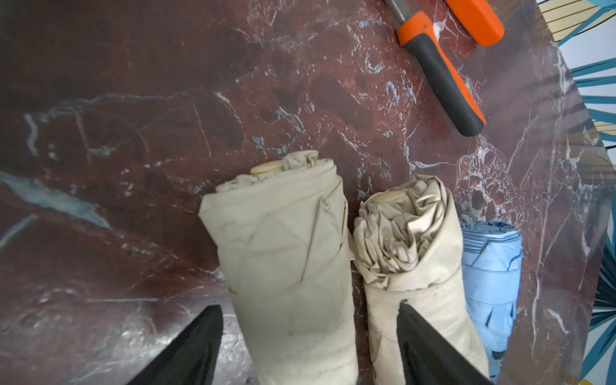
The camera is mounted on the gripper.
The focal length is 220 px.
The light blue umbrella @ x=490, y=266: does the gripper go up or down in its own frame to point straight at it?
Down.
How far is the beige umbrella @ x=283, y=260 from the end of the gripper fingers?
3.3 cm.
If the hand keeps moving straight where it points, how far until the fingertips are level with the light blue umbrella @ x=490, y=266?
7.0 cm.
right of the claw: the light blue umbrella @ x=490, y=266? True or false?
True.
